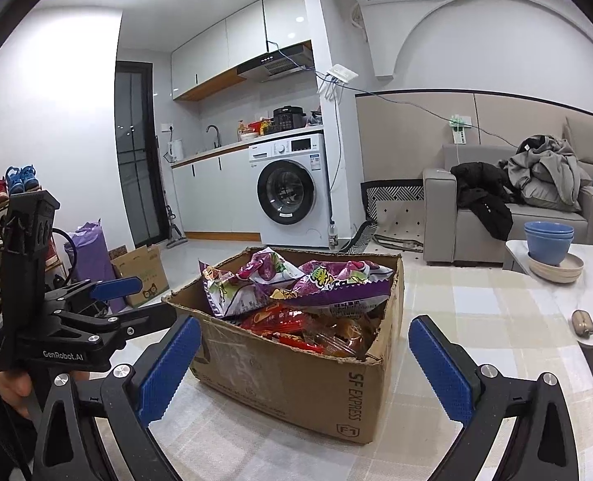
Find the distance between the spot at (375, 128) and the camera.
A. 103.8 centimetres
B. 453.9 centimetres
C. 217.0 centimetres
C

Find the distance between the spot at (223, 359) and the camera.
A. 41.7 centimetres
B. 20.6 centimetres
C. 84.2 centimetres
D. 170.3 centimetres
B

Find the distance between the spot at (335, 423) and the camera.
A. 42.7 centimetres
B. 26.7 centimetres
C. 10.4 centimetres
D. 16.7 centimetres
D

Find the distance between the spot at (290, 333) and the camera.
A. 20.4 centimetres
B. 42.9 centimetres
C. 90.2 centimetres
A

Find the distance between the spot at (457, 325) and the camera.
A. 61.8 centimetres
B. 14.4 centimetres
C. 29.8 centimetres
C

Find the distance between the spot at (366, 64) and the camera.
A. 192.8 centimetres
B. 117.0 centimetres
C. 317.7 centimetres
A

